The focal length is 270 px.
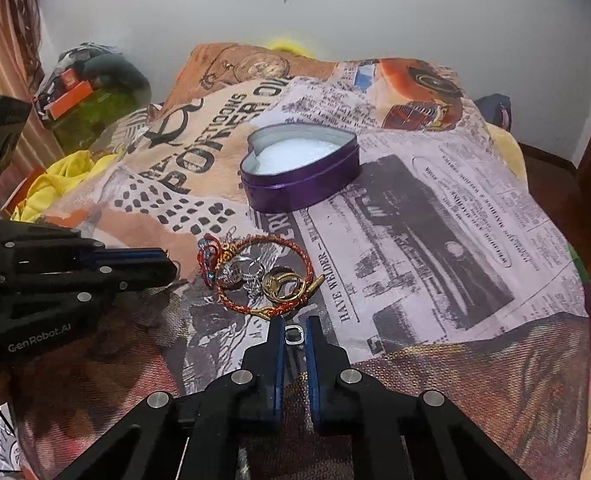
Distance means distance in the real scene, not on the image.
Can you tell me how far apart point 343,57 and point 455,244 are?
1.382 meters

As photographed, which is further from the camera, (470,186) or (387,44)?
(387,44)

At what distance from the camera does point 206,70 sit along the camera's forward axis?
21.77 inches

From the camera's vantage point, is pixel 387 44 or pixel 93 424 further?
pixel 387 44

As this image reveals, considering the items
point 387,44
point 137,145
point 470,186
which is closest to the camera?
point 470,186

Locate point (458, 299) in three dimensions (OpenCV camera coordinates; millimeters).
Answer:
(90, 31, 125)

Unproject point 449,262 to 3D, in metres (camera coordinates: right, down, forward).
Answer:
(0.094, 0.012, 0.145)

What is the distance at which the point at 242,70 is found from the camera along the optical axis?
53.3 centimetres

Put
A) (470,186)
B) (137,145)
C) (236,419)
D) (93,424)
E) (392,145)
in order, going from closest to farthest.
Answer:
(236,419)
(93,424)
(470,186)
(392,145)
(137,145)

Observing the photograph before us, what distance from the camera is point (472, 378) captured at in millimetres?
95

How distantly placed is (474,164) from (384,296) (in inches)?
7.65

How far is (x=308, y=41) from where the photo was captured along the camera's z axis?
43.46 inches

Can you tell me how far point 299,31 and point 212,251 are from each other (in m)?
1.395

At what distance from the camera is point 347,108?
0.997 feet

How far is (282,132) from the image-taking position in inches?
9.66

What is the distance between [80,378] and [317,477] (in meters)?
0.130

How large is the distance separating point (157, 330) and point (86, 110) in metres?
1.648

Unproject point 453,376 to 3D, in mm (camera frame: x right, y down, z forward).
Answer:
(75, 63, 98)

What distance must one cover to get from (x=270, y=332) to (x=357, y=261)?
7.4 cm

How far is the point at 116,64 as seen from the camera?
1.064 meters

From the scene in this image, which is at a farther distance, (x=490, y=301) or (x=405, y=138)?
(x=405, y=138)

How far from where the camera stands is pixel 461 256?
0.484 ft

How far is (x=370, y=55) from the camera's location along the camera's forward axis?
3.621 feet
